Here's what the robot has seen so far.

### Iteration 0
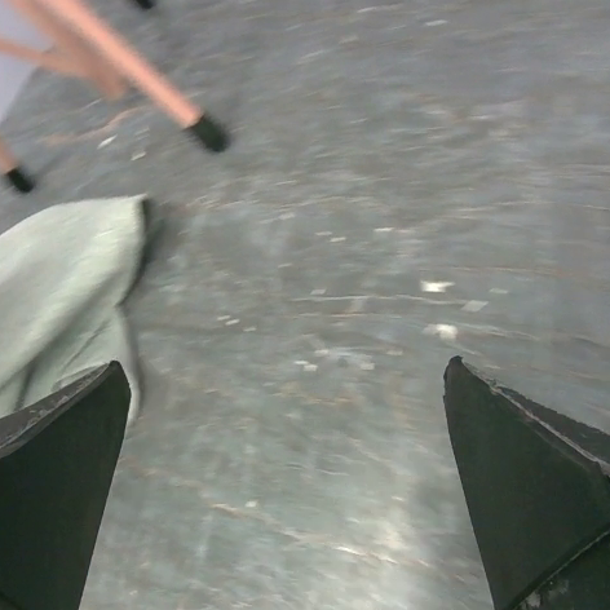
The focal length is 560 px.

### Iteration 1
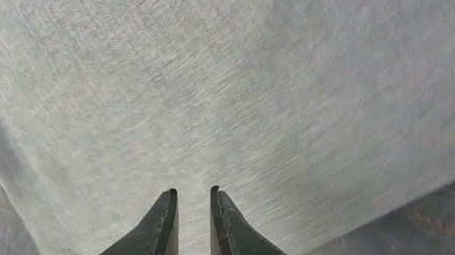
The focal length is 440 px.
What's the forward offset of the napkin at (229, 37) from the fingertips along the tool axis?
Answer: Around 7.6 cm.
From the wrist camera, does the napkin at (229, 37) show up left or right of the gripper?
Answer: Right.

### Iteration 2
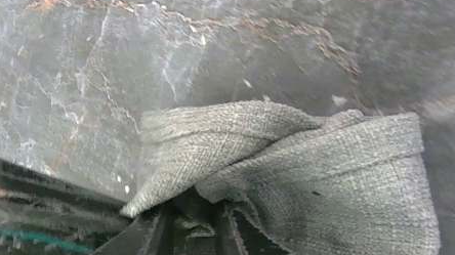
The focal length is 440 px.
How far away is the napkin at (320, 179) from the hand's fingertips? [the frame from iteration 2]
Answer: Around 4.4 cm.
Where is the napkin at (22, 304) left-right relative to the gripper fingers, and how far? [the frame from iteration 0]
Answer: Left: 17.0 cm.
